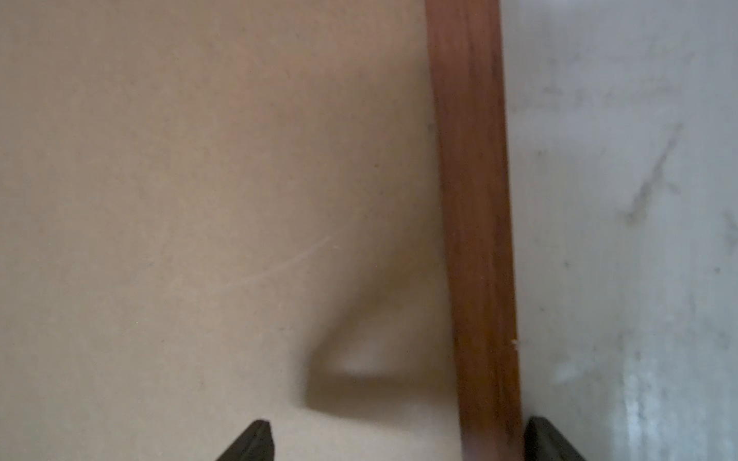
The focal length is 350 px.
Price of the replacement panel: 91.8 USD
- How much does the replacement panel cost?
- The replacement panel costs 91.8 USD.
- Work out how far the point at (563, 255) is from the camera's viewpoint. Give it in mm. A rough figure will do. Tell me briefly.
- Around 84 mm.
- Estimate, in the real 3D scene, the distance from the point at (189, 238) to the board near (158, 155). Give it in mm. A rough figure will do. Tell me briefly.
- Best guess: 27 mm.
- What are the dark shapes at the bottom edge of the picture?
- They look like the tips of the gripper's fingers.
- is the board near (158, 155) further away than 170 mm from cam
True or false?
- false
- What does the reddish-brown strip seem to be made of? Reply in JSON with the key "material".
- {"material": "wood"}
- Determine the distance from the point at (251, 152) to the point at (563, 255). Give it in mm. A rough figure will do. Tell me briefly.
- Best guess: 92 mm.
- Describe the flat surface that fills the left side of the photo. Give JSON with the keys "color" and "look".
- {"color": "tan", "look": "plain and flat, with a faint pale scratch"}
